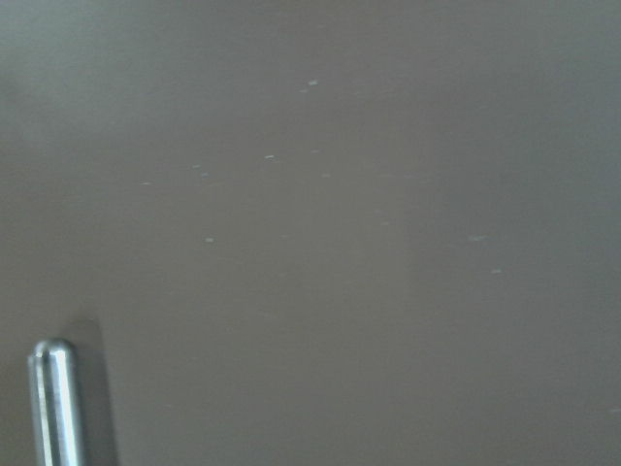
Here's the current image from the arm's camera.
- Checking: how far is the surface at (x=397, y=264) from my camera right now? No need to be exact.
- 0.24m.
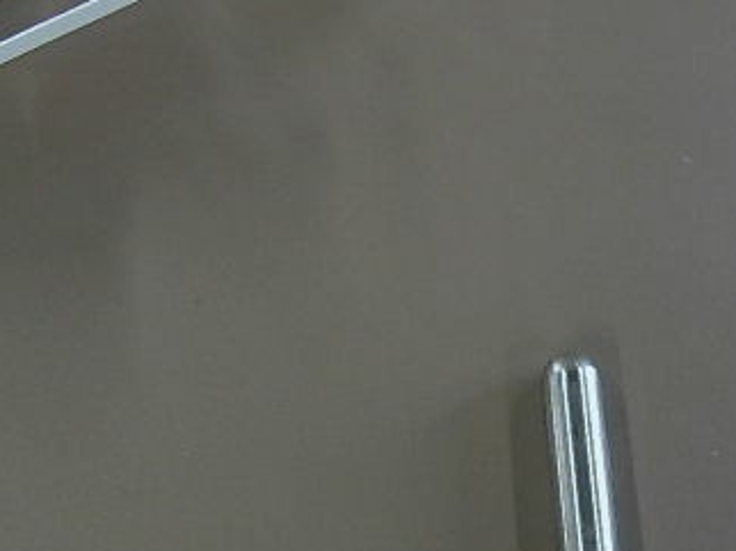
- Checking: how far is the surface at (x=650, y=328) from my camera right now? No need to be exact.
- 0.43m.
